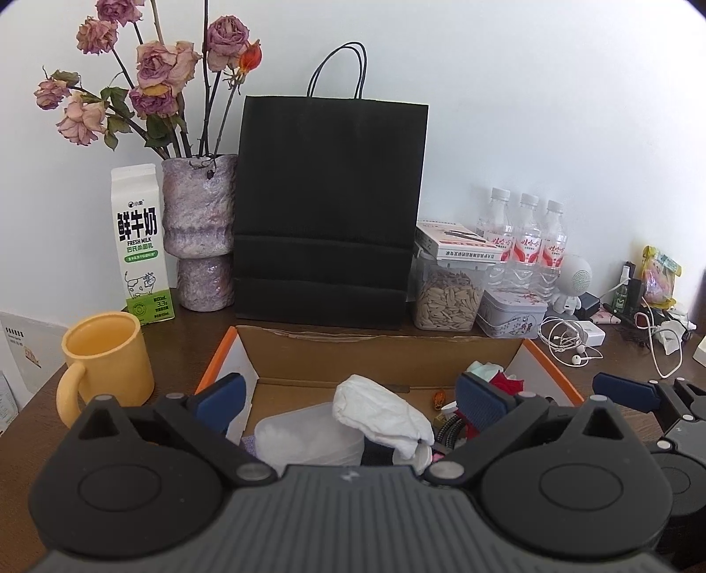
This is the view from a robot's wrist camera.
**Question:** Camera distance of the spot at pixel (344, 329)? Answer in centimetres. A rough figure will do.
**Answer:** about 49 centimetres

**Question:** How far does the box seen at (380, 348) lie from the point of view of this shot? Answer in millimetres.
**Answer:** about 338 millimetres

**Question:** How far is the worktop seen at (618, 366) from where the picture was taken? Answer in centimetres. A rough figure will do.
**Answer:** about 42 centimetres

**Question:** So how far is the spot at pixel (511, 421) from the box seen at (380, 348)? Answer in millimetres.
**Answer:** about 263 millimetres

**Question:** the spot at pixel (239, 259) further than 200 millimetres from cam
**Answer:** yes

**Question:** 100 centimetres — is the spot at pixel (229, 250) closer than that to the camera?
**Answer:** yes

